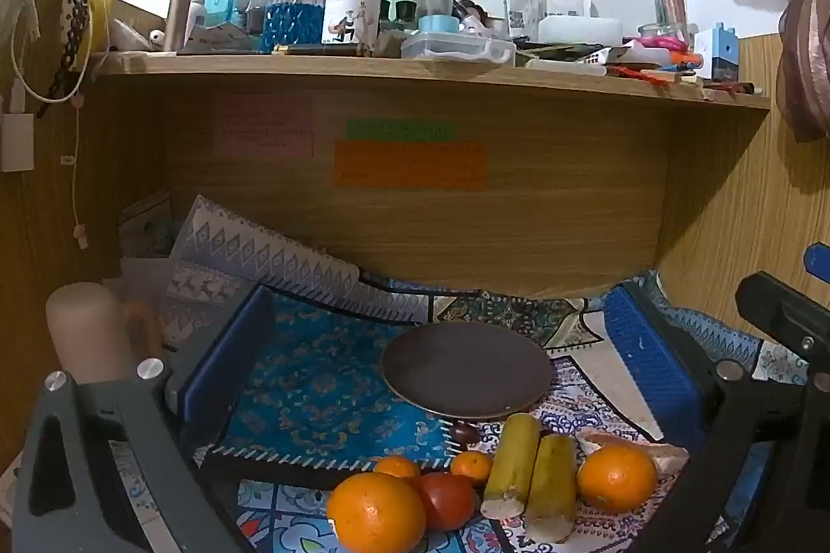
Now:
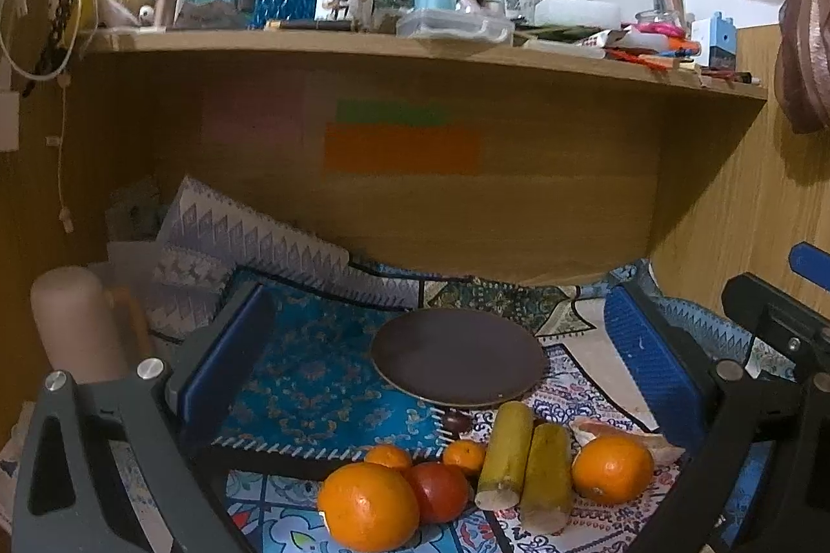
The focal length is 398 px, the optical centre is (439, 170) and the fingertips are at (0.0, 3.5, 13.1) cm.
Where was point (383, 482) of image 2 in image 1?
[391, 491]
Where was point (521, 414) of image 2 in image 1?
[528, 425]
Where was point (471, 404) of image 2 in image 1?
[479, 416]
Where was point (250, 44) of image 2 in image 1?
[259, 68]
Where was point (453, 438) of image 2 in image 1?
[461, 449]
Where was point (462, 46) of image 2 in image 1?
[466, 67]
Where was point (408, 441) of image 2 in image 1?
[416, 452]
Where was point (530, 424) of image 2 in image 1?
[536, 435]
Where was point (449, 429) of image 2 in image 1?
[457, 440]
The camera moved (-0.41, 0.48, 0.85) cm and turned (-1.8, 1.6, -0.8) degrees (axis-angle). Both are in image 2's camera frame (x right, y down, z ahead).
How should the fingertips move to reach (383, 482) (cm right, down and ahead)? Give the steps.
In image 1: (391, 491)
Lens distortion: too large to triangulate
Estimated depth ≈ 17.9 cm
Right of the camera ≈ -3.3 cm
Down from the camera ≈ 18.3 cm
Offset = (right, down, depth) - fingertips = (-3.3, 18.3, 17.9) - (0.0, 3.5, 13.1) = (-3.3, 14.8, 4.8) cm
Between the fingers? no
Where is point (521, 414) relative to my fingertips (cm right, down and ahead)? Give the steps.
In image 1: (528, 425)
Lens distortion: too large to triangulate
Estimated depth ≈ 28.6 cm
Right of the camera ≈ 7.0 cm
Down from the camera ≈ 20.7 cm
Offset = (right, down, depth) - fingertips = (7.0, 20.7, 28.6) - (0.0, 3.5, 13.1) = (7.0, 17.2, 15.5) cm
Between the fingers? no
